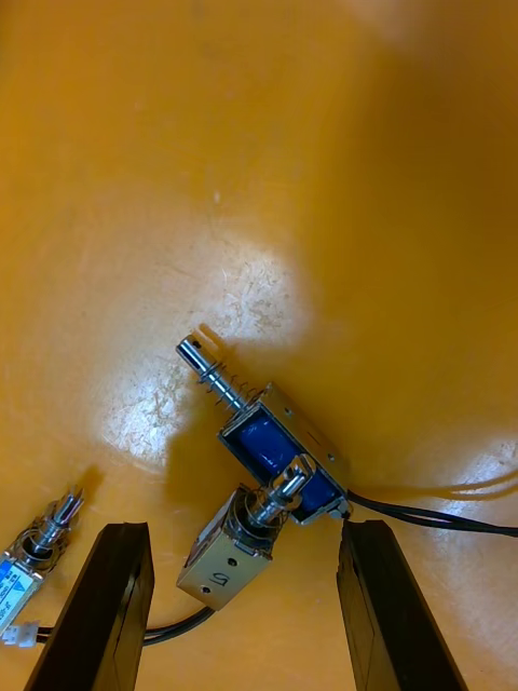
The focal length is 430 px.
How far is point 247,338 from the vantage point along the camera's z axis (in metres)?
0.11

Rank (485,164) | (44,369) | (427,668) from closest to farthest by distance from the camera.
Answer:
(427,668)
(485,164)
(44,369)

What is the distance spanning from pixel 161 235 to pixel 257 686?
14.0 cm

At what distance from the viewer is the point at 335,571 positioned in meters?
0.12

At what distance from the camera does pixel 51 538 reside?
0.12 m

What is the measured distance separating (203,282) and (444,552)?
9.7 centimetres

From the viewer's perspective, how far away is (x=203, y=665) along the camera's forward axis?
5.22 inches

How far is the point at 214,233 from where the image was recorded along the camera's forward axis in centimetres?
10.3

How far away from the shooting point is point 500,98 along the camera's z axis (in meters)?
0.09

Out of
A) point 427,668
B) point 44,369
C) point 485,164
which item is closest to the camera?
point 427,668

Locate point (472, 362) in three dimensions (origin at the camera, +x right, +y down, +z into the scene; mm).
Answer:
(55, 7, 103)

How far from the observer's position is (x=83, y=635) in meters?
0.07

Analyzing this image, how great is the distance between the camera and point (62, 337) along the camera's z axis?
4.46 inches

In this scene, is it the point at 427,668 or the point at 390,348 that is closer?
the point at 427,668

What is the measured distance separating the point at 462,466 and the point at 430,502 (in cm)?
1.3

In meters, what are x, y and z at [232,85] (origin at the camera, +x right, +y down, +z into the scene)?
(-0.004, -0.057, 0.096)

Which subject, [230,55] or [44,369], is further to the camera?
[44,369]

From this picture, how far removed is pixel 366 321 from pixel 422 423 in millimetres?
31

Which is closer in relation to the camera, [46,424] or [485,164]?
[485,164]

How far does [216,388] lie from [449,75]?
0.09 metres

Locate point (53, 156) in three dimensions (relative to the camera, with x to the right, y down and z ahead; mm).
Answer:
(-48, -44, 103)

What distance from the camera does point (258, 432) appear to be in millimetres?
98

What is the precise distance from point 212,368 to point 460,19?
9.2 cm
